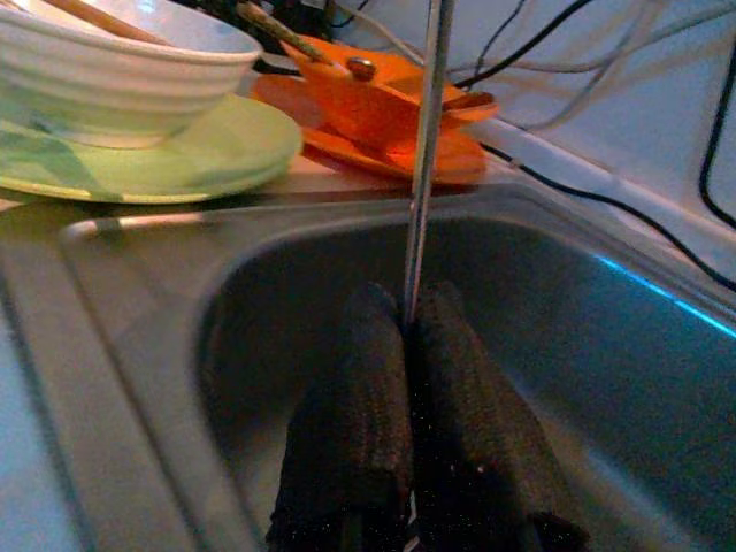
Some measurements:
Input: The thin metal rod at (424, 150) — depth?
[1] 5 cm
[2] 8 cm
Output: [2]
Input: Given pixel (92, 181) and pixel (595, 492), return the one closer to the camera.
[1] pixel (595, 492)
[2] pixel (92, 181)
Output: [2]
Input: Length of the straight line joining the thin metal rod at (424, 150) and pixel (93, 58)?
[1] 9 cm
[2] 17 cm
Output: [2]
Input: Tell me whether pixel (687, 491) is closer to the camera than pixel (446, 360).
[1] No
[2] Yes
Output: [1]
